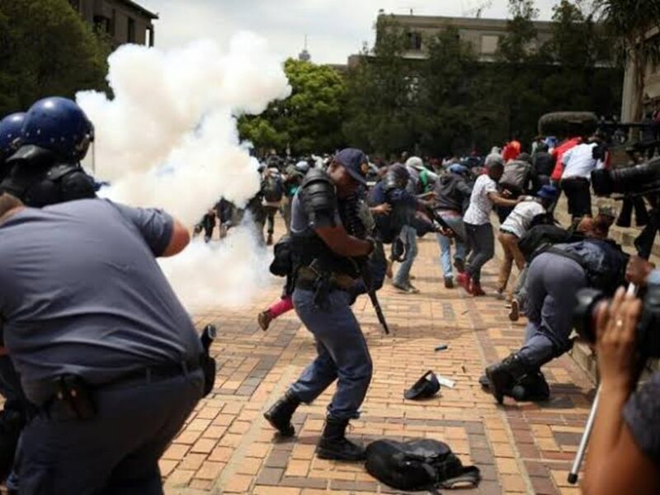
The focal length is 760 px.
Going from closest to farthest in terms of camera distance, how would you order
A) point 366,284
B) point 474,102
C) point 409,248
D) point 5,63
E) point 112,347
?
point 112,347 → point 366,284 → point 409,248 → point 5,63 → point 474,102

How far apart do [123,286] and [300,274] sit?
2.22m

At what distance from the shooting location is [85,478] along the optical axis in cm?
224

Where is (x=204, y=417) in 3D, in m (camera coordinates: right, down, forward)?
(-0.85, 1.16, 5.18)

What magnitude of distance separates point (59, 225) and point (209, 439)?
285 cm

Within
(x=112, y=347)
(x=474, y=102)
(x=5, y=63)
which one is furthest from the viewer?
(x=474, y=102)

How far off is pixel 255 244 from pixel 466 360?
7.45 metres

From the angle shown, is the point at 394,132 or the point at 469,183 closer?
the point at 469,183

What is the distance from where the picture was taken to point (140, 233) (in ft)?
8.11

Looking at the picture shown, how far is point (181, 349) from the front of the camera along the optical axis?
2.35 meters

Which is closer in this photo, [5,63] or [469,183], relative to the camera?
[469,183]

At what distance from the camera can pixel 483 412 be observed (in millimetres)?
5434

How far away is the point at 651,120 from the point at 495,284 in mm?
7635

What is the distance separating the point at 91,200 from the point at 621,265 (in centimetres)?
409

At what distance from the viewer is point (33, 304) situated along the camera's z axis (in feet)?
7.13

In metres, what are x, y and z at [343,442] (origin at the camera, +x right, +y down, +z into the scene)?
(0.08, 1.14, 4.46)

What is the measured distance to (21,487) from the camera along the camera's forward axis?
2.27m

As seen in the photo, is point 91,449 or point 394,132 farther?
point 394,132

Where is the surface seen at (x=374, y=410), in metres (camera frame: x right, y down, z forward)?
(0.32, 1.16, 5.41)

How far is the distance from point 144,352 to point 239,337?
532 centimetres

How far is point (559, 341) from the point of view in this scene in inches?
220

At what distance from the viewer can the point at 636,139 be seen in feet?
14.4

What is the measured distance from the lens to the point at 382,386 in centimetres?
600
